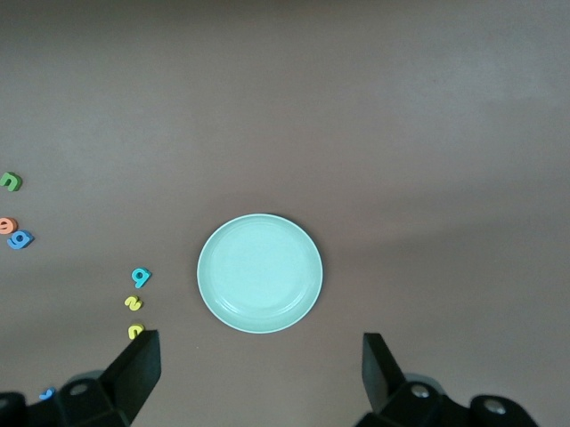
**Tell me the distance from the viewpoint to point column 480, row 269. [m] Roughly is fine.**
About 0.57 meters.

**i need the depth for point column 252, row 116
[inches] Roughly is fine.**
21 inches or so.

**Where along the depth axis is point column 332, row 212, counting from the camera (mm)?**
556 millimeters, roughly.

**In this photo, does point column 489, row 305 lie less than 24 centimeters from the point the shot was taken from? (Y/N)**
N.

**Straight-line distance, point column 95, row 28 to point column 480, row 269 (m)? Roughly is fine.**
About 0.71 meters apart.

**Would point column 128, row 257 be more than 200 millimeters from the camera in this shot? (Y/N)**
Y.

